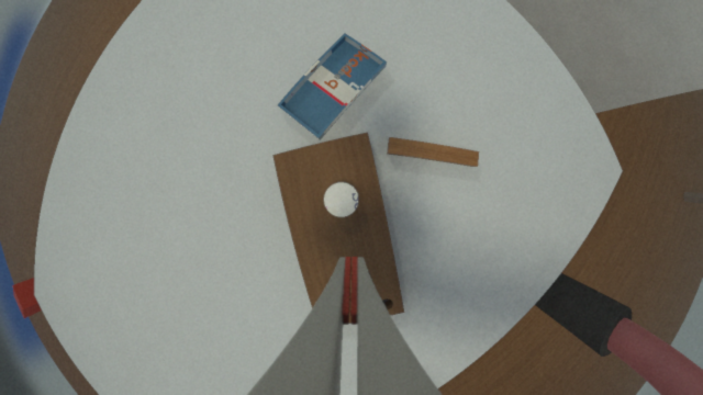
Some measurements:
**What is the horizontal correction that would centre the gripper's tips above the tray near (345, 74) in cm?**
11.8

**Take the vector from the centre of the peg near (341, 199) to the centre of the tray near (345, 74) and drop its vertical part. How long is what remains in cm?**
9.5

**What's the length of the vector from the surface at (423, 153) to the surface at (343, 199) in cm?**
7.4

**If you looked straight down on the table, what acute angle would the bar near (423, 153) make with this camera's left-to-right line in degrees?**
6

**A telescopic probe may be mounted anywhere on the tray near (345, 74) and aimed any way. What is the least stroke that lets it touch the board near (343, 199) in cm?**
0.5

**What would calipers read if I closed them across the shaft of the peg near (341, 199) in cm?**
2.5

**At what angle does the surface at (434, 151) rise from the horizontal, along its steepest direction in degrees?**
0

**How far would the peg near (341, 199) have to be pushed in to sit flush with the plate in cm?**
1.1

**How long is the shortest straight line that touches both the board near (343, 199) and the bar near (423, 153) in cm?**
1.2

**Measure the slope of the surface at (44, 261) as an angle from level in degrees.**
0

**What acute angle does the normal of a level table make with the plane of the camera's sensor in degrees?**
86

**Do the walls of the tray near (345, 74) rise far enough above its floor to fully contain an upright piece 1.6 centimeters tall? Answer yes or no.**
No.

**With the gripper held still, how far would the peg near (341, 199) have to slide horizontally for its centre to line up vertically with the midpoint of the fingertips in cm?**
2.4

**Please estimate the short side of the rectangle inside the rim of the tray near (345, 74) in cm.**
4.1

